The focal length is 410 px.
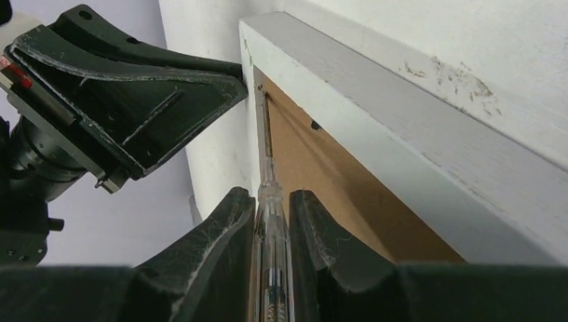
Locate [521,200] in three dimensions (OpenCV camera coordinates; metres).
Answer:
(0.050, 0.008, 0.085)

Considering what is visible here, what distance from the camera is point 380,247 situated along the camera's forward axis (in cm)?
14.6

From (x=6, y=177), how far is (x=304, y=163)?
227 mm

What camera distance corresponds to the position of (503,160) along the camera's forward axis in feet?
0.32

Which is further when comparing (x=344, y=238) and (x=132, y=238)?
(x=132, y=238)

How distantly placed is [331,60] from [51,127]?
0.540 ft

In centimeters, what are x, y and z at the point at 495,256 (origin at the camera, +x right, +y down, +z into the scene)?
(4.6, 2.1, 8.9)

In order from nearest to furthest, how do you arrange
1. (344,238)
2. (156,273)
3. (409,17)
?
(156,273) < (344,238) < (409,17)

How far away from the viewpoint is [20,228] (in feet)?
0.95

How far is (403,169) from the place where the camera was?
11.0cm

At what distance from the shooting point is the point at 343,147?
13.8 centimetres

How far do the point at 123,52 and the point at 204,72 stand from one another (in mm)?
57

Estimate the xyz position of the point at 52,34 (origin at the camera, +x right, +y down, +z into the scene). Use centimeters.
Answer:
(-12.8, -7.0, 21.7)

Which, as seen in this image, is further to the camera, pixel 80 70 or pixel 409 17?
pixel 80 70

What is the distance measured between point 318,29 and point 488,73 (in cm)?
9.1

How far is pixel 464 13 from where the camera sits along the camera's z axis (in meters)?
0.11

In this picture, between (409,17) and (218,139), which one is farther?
(218,139)

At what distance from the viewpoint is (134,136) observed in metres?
0.23

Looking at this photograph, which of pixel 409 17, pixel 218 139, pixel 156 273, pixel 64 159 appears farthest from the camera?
pixel 218 139

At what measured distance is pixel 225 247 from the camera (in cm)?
8.6

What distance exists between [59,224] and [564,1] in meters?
0.35

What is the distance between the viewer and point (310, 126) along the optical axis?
0.17 metres

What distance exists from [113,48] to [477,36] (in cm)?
20.1
